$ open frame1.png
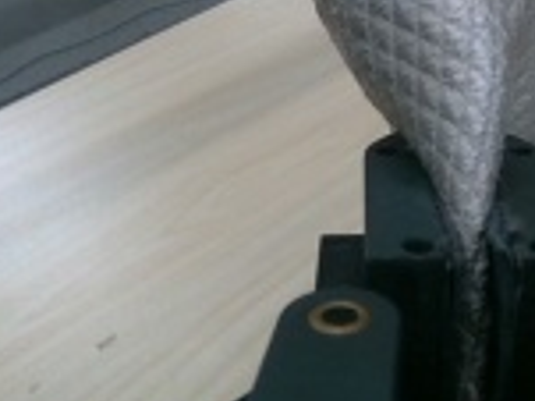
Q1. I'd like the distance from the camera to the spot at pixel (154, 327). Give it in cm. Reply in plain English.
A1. I'd say 35 cm.

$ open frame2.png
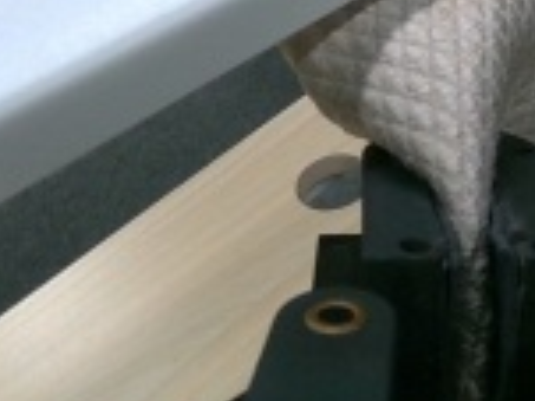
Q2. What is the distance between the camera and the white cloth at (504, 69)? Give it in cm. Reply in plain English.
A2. Estimated at 9 cm.

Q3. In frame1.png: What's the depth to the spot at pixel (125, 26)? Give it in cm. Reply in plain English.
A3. It's roughly 181 cm from the lens.

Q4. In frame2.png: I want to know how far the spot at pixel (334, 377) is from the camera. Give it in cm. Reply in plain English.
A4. It's 6 cm away.

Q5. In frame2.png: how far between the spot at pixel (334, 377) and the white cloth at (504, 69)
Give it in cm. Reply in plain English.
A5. Roughly 4 cm.

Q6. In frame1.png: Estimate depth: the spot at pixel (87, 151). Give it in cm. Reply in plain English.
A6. It's roughly 45 cm from the lens.

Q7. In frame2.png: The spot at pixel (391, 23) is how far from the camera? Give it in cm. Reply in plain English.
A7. Roughly 8 cm from the viewpoint.

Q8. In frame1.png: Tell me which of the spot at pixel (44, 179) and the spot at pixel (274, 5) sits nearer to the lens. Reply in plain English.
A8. the spot at pixel (44, 179)

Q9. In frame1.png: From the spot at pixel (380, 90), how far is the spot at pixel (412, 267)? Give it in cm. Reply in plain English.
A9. Close to 3 cm.

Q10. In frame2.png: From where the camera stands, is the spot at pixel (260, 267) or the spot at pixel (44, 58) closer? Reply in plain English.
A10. Looks like the spot at pixel (44, 58).

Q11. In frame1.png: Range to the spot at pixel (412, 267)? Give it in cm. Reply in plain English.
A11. The camera is 8 cm from the spot at pixel (412, 267).

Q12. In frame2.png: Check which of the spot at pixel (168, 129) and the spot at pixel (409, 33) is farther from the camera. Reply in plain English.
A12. The spot at pixel (168, 129) sits farther back.

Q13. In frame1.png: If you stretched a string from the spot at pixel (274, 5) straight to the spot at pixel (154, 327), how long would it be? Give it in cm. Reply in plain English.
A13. Roughly 27 cm in a straight line.

